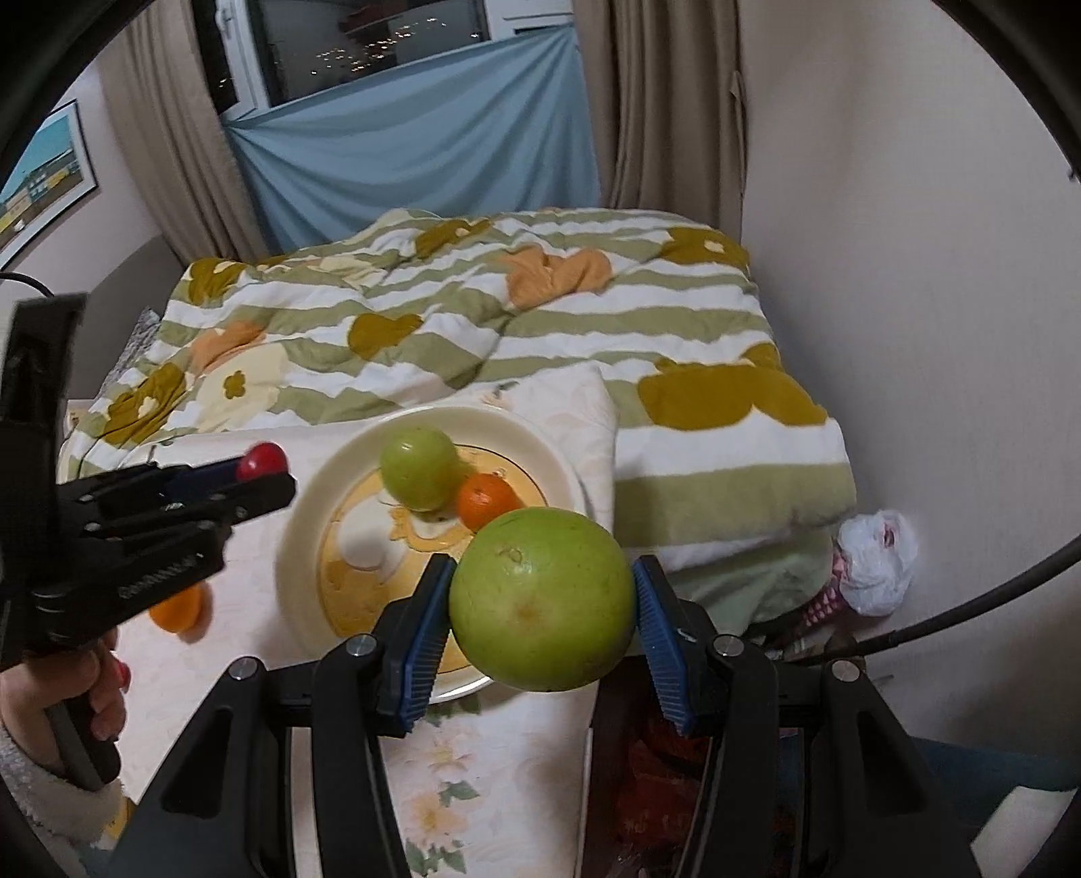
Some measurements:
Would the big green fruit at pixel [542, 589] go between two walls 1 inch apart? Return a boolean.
False
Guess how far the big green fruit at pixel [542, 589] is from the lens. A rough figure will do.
9 centimeters
